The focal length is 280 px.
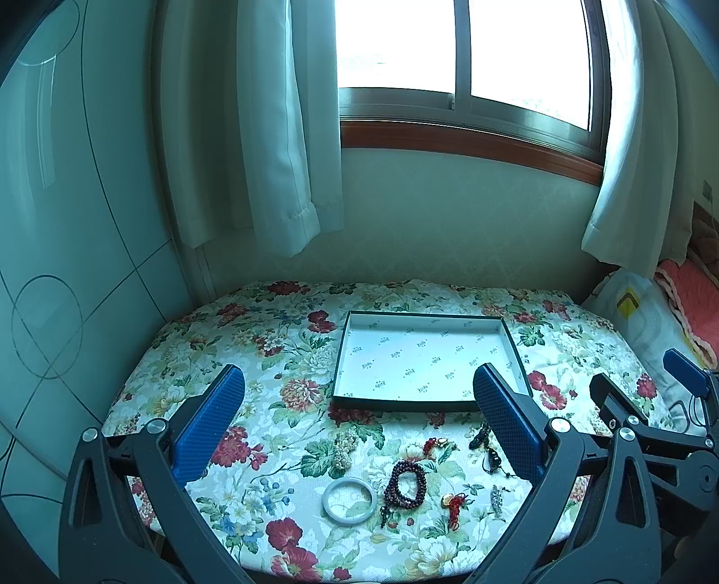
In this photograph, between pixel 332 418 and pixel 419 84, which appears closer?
pixel 332 418

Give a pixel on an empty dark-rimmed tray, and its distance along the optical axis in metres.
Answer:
(509, 347), 0.475 metres

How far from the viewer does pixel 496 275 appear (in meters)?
0.76

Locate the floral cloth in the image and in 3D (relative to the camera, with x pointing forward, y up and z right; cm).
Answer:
(269,359), at (49.3, -13.1, -17.0)

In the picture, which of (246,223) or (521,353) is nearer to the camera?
(521,353)

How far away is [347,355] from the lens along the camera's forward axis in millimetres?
502

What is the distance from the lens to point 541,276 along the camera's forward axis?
0.75 metres

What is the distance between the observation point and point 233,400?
10.4cm

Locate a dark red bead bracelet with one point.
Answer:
(405, 484)

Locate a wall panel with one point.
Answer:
[67, 269]

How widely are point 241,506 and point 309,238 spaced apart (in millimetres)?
503

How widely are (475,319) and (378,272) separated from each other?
0.32 meters

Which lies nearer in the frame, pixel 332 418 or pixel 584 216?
pixel 332 418

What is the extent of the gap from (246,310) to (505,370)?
588mm

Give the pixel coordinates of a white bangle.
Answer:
[349,499]

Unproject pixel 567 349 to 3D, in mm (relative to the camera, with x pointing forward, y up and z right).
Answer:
(478, -133, 465)

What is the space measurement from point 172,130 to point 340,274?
1.927 ft

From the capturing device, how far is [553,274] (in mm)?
745

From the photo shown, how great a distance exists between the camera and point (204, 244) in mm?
768

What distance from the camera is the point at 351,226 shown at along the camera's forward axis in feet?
2.33

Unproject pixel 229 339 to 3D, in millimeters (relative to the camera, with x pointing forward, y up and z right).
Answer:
(535, -104, -274)

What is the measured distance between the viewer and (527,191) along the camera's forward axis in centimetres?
62.6
